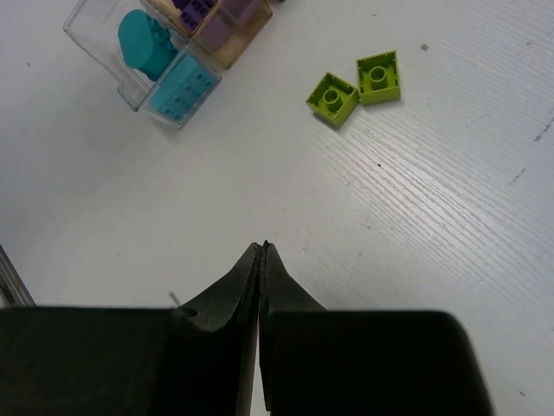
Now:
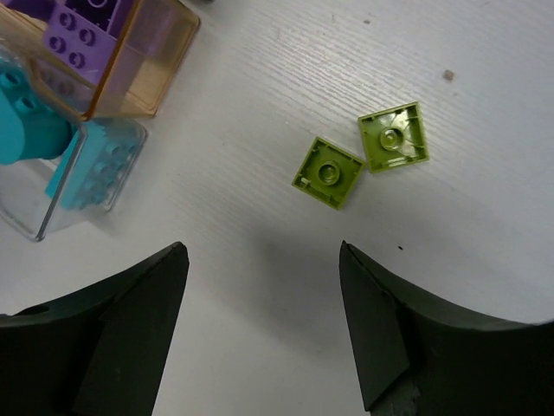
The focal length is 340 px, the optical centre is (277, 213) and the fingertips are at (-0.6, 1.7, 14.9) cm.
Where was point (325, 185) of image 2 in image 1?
[328, 105]
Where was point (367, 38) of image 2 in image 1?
[373, 25]
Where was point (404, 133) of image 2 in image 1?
[386, 70]
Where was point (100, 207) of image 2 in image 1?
[175, 124]
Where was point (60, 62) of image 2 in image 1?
[184, 28]
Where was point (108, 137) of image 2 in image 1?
[198, 65]
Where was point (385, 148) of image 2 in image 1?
[372, 80]
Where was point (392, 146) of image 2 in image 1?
[377, 79]
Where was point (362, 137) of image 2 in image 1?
[357, 73]
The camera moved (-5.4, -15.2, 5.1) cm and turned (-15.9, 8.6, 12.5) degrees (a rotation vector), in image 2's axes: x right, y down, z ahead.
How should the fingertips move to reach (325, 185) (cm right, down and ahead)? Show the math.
Match in image 1: (328, 105)
Lens distortion: small
Without the rotation = (328, 105) rotated by (15.9, -8.6, -12.5) degrees = (241, -15)
Shift in y = -15 − 185 = -200 px
Pixels from centre = -15 − 213 = -228 px
Depth = (focal length × move down − pixels from centre × move ahead) / shift = (340 × (-15.2) − (-228) × 5.1) / (-200) = (-5168 − (-1162.8)) / (-200) = -4005.2 / (-200) = 20.0 cm
Right of the camera = (x − centre x) × depth / focal length = (325 − 277) × 20.0 / 340 = 2.8 cm
Down from the camera = (y − centre y) × depth / focal length = (185 − 213) × 20.0 / 340 = -1.6 cm
Offset = (right, down, depth) − fingertips = (2.8, -1.6, 20.0) − (-0.6, 1.7, 14.9) = (3.4, -3.3, 5.1) cm
Between the fingers? no
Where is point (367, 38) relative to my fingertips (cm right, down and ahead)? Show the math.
Match in image 1: (373, 25)
Lens distortion: small
Without the rotation = (373, 25) rotated by (15.9, -8.6, -12.5) degrees = (273, -133)
Shift in y = -133 − 38 = -171 px
Pixels from centre = -133 − 213 = -346 px
Depth = (focal length × move down − pixels from centre × move ahead) / shift = (340 × (-15.2) − (-346) × 5.1) / (-171) = (-5168 − (-1764.6)) / (-171) = -3403.4 / (-171) = 19.9 cm
Right of the camera = (x − centre x) × depth / focal length = (367 − 277) × 19.9 / 340 = 5.3 cm
Down from the camera = (y − centre y) × depth / focal length = (38 − 213) × 19.9 / 340 = -10.2 cm
Offset = (right, down, depth) − fingertips = (5.3, -10.2, 19.9) − (-0.6, 1.7, 14.9) = (5.9, -11.9, 5.0) cm
Between the fingers? no
